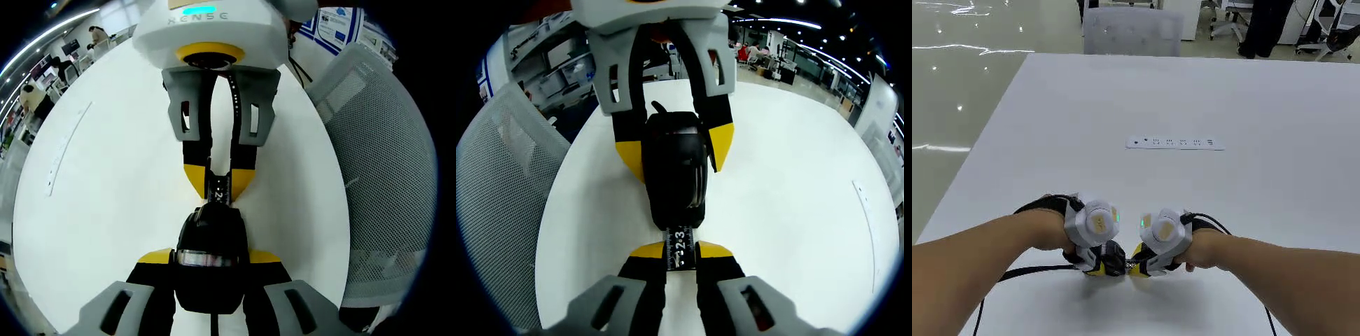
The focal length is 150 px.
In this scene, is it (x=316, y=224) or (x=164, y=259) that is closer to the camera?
(x=164, y=259)

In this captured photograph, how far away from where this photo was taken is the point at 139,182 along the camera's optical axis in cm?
18.4

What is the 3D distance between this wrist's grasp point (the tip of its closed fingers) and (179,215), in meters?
0.07

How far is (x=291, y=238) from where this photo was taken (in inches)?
5.82

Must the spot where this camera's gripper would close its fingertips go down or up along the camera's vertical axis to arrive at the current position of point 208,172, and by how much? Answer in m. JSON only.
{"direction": "up", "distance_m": 0.064}

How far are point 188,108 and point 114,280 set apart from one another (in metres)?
0.23

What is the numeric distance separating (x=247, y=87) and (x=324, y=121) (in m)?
0.25

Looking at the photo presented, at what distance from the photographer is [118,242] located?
0.15 m

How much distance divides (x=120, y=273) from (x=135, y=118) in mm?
261

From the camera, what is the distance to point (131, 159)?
0.20 m

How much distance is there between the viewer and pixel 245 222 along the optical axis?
0.16 m

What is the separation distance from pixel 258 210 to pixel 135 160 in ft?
0.60

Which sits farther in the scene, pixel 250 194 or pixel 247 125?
pixel 250 194

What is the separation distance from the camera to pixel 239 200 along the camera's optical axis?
0.17 metres

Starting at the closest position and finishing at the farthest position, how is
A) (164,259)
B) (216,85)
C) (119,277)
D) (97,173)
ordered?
(164,259) → (119,277) → (97,173) → (216,85)

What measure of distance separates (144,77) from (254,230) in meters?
0.43

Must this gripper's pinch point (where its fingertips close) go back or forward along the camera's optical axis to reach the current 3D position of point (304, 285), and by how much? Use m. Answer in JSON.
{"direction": "back", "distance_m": 0.067}

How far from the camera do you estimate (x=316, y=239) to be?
143 mm

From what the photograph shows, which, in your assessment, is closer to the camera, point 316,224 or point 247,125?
point 247,125

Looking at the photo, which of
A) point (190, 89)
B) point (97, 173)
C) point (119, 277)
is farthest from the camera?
point (97, 173)

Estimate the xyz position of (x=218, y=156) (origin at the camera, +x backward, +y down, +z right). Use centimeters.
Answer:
(-19.1, -2.7, 0.4)

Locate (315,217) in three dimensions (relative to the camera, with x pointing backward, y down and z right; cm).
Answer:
(-15.4, 5.1, 12.8)

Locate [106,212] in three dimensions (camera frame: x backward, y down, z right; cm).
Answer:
(-16.9, 5.0, -15.9)

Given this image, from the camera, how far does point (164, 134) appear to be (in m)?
0.21

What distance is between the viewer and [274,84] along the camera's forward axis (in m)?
0.09

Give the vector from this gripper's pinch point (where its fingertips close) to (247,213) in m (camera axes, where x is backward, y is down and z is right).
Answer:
(-0.047, -0.019, 0.033)

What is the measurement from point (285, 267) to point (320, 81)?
0.36 metres
